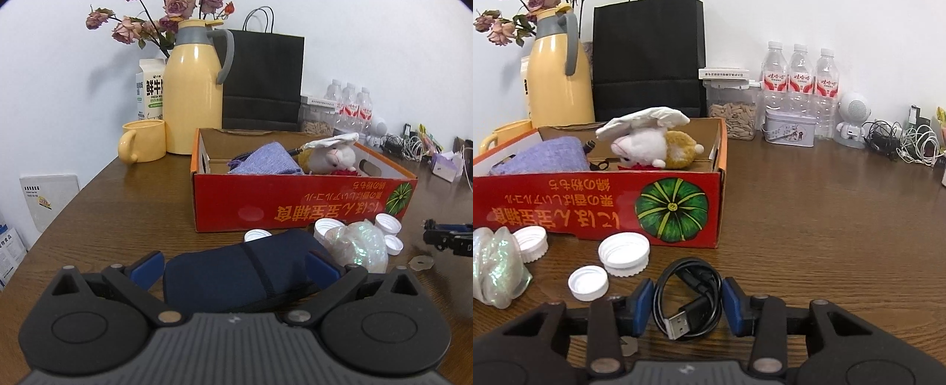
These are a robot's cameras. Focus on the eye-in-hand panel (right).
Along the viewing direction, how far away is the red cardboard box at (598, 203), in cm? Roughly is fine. Approximately 22 centimeters
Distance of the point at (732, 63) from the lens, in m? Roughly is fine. Approximately 0.63 meters
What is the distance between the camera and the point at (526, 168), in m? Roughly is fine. Approximately 0.27 meters
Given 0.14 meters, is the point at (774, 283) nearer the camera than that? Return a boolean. False
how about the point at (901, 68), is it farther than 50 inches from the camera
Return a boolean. False
